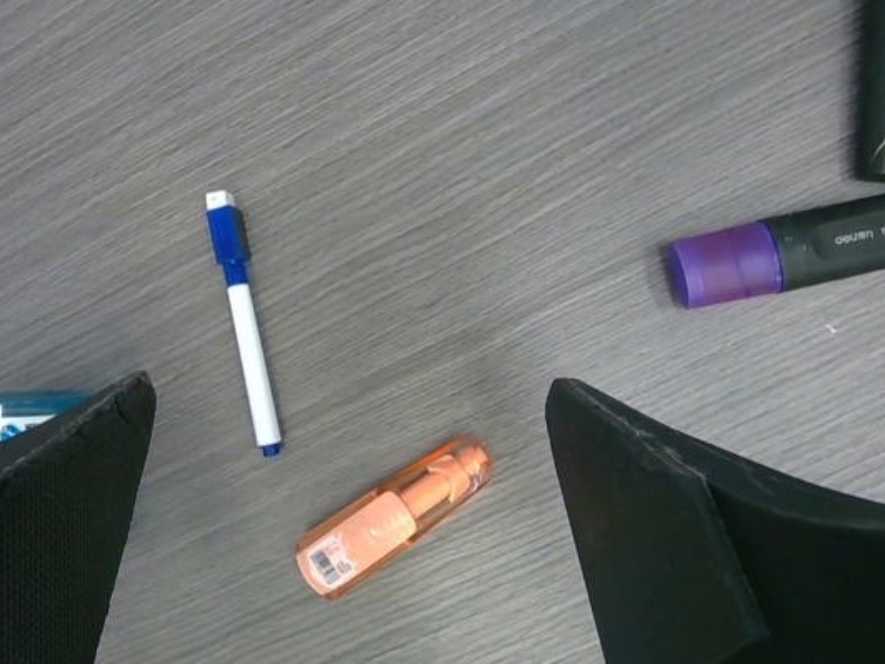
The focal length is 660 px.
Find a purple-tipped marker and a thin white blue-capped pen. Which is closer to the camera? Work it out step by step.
Purple-tipped marker: pixel (790, 252), depth ≈ 22.7 cm
Thin white blue-capped pen: pixel (224, 216), depth ≈ 26.9 cm
Compare the depths: 22.7 < 26.9
Answer: purple-tipped marker
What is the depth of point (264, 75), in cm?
28.4
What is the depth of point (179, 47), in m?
0.292
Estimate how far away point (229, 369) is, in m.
0.277
